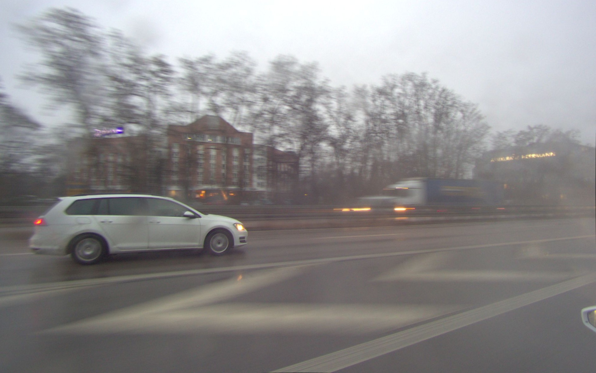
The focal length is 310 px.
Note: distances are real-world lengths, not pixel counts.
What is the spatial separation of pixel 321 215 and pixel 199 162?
69.8ft

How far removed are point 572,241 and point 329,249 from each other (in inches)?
339

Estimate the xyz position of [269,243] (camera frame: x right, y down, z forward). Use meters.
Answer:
(-0.99, 1.70, 9.78)

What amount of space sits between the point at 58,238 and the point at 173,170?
3020 cm

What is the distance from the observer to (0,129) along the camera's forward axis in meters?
32.5

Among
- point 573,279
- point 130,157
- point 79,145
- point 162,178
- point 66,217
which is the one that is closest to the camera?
point 573,279

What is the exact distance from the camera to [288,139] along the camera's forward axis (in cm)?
3736

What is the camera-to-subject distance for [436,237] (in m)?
11.3

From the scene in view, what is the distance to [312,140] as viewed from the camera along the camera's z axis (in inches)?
1562

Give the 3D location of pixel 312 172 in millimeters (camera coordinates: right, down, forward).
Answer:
(1400, -1768, 35050)

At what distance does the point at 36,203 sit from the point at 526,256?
1111cm

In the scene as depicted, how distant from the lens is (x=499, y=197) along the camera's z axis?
39042 mm

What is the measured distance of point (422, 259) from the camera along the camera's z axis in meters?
7.25

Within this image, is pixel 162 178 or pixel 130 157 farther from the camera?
pixel 162 178

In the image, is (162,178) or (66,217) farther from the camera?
(162,178)

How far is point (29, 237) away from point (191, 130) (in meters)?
37.9

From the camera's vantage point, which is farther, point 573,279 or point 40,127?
point 40,127

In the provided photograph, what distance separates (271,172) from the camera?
3526 centimetres

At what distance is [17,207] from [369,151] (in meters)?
41.1

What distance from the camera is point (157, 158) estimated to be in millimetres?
32933

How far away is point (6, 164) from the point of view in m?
35.1

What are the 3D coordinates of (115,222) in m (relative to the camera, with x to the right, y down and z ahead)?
(-3.90, 0.68, 6.46)

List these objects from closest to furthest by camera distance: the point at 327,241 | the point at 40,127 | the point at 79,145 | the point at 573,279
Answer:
1. the point at 573,279
2. the point at 327,241
3. the point at 79,145
4. the point at 40,127
